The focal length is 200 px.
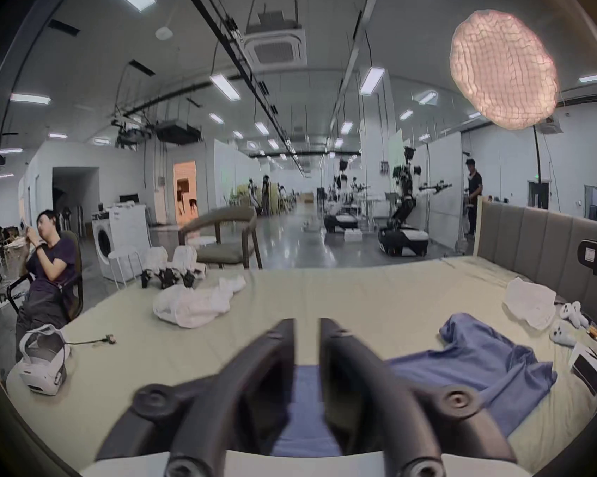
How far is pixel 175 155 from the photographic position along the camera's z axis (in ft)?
20.726

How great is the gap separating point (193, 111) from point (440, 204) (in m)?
7.911

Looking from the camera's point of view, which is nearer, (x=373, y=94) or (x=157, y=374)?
(x=157, y=374)

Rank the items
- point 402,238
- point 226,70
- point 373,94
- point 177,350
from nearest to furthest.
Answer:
point 177,350
point 402,238
point 226,70
point 373,94

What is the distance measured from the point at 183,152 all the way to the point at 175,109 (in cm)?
170.9

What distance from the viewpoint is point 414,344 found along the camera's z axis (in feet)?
1.365

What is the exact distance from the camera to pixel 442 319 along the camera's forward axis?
0.486 metres

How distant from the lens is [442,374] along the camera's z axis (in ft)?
0.971

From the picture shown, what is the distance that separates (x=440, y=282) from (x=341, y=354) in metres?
0.906

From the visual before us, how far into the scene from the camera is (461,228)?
221.8 centimetres

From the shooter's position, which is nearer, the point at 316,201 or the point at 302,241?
the point at 302,241

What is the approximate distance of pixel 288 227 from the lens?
5.076m

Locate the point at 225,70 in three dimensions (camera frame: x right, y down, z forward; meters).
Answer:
(-1.880, -4.209, 3.613)

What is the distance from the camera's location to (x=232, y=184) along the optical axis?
705.4cm

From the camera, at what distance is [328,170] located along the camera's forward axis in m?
7.221

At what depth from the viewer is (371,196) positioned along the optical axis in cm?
378.1

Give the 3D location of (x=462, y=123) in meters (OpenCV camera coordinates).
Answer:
(6.095, -4.287, 4.884)

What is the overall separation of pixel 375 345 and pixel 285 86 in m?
7.599

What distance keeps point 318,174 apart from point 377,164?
99.09 inches

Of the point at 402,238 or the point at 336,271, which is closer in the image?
the point at 336,271

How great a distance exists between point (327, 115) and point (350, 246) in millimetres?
6208

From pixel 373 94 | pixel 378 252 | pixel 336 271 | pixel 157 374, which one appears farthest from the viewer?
pixel 373 94

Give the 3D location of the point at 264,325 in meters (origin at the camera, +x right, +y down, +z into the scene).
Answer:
(-0.103, 0.262, 0.563)
